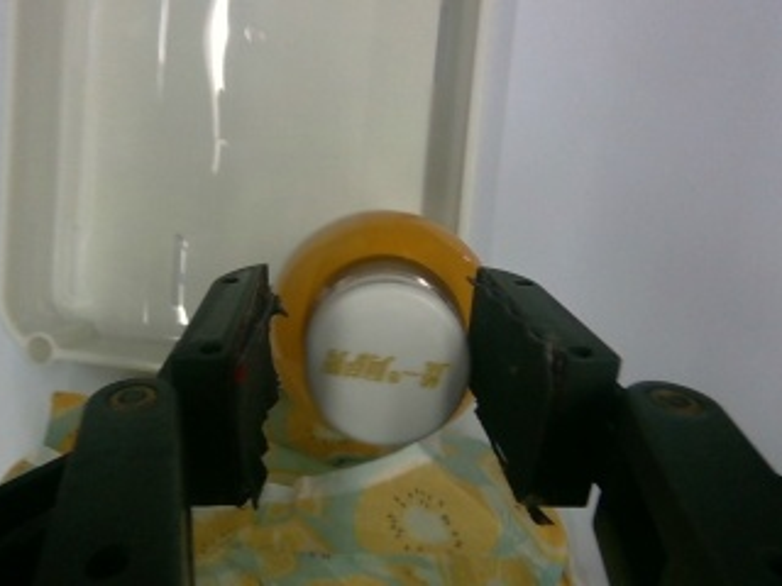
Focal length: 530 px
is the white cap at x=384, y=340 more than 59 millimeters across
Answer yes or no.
No.
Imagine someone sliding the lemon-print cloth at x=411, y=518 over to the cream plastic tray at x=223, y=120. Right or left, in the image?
Left.
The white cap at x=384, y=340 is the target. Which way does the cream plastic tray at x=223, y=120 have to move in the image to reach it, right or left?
Right.
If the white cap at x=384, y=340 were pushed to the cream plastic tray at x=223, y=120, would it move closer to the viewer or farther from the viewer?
Farther.
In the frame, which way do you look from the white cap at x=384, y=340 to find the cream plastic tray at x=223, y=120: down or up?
Up.
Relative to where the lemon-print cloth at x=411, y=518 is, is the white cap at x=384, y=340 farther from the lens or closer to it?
Closer.
